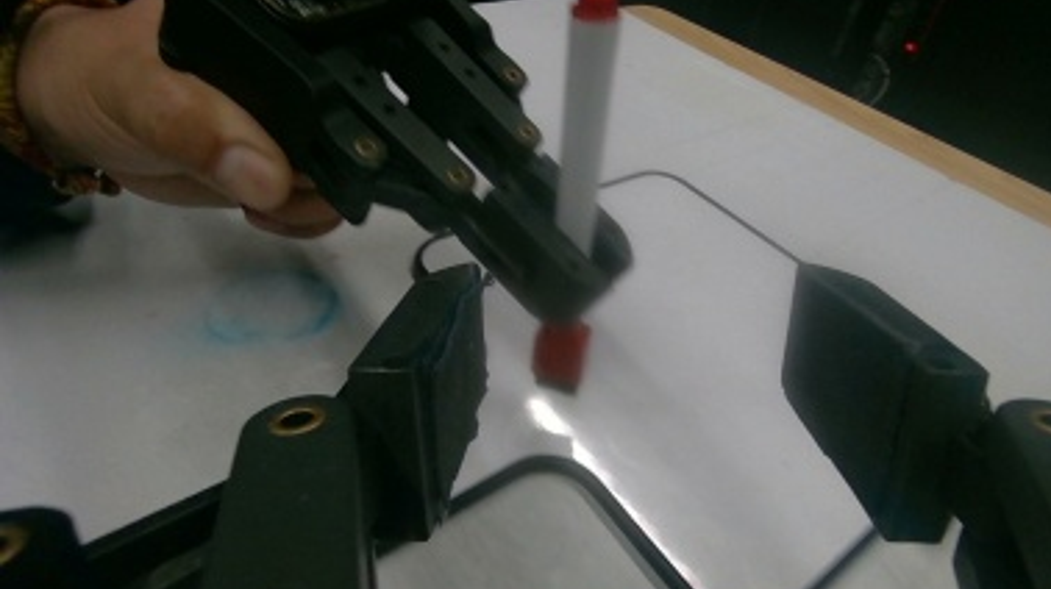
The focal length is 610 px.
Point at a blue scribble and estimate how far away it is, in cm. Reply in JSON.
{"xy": [271, 304], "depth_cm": 23.7}
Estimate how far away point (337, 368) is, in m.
0.218
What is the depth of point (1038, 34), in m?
1.437
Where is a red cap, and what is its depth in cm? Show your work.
Position in the image: (560, 357)
Endpoints: (535, 349), (581, 359)
Size in the image = √((581 − 535)² + (359 − 349)²) = 47 px
True size ≈ 1.4 cm
Depth = focal length × true size / size in the image = 610 × 1.4 / 47 = 18.2 cm
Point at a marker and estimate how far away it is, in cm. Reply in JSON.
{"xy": [585, 126], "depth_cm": 14.3}
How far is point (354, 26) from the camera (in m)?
0.156
